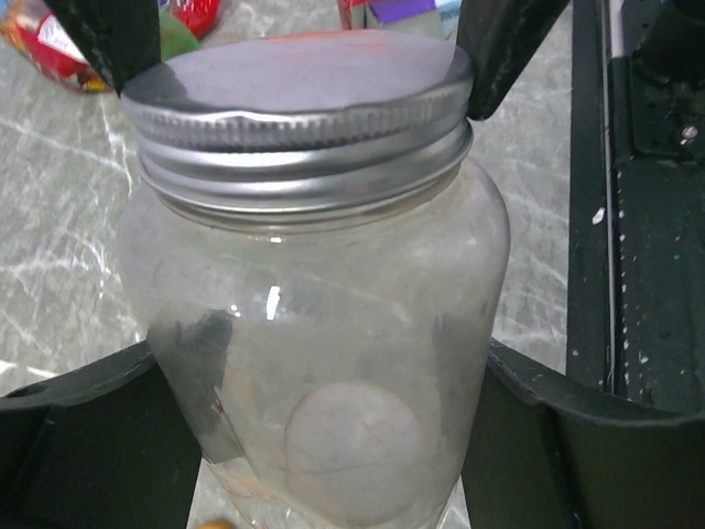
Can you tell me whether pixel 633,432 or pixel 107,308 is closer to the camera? pixel 633,432
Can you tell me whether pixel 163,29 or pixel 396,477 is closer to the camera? pixel 396,477
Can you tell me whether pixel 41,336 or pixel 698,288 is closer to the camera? pixel 698,288
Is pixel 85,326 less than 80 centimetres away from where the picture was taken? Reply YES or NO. YES
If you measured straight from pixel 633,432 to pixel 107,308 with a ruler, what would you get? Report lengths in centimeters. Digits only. 38.0
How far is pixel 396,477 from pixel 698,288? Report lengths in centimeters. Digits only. 31.8
